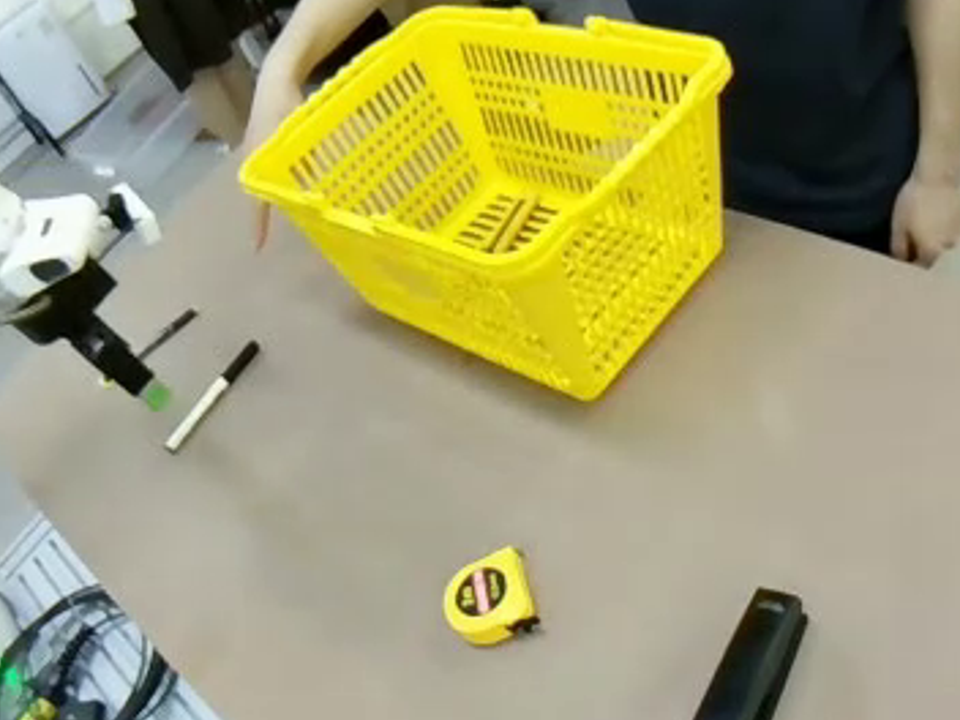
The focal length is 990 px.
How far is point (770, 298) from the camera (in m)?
0.77
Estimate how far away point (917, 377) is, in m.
0.68
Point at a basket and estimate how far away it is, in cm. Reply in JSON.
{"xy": [500, 189], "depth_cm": 95.2}
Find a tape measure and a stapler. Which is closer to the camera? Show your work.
Tape measure: at (489, 598), depth ≈ 66.1 cm
Stapler: at (748, 685), depth ≈ 54.9 cm
Comparison: 54.9 < 66.1
Answer: stapler
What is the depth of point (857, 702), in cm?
55.7
